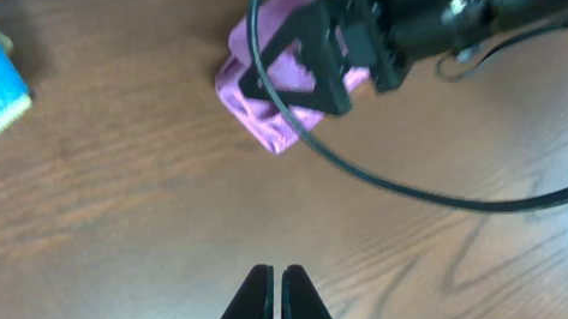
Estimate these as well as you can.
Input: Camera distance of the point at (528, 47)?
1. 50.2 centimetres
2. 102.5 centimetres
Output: 1
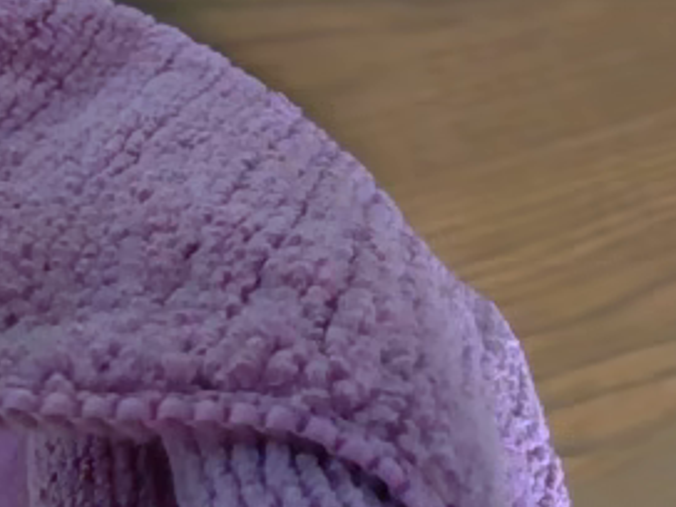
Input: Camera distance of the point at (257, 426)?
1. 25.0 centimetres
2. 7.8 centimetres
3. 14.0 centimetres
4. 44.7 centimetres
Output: 2
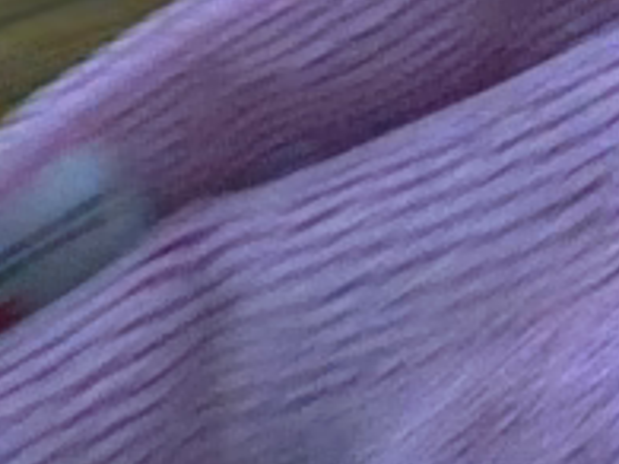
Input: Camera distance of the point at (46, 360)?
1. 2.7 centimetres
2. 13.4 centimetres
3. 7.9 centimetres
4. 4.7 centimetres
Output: 3
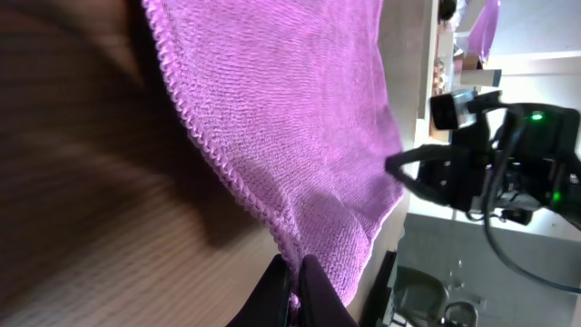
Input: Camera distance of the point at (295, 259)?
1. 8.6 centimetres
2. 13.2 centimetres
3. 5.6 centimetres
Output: 1
